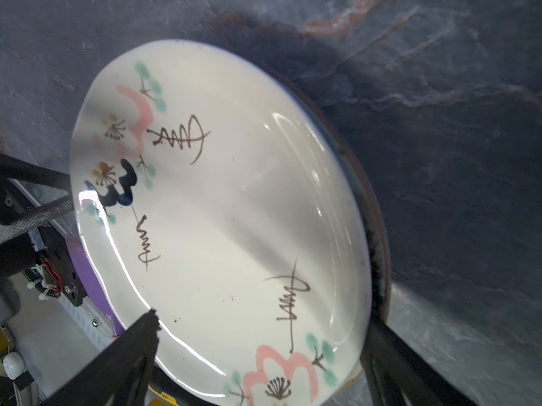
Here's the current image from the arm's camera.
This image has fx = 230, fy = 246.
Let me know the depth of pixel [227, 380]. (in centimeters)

14.8

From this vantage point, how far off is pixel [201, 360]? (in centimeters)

15.8

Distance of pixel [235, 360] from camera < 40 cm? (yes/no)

yes

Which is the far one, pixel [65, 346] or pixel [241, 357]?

pixel [65, 346]

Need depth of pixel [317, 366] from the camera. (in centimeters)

11.5

